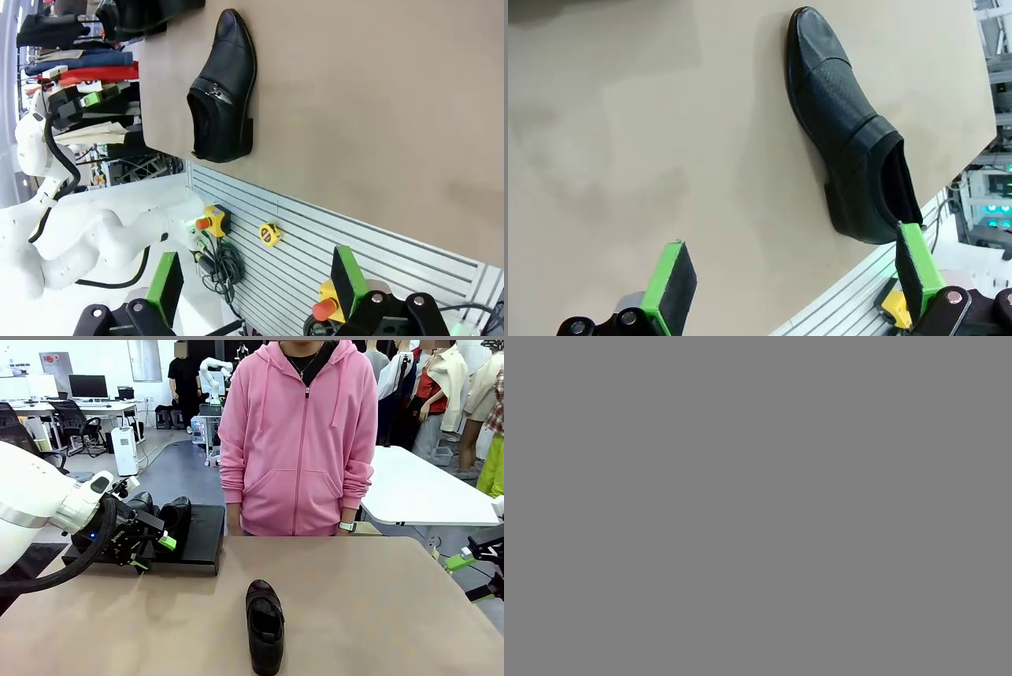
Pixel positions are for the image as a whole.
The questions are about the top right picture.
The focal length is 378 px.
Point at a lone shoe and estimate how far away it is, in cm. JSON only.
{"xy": [855, 142], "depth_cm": 36.5}
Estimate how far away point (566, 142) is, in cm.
25.9
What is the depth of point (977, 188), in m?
2.58
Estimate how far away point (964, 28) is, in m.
0.70
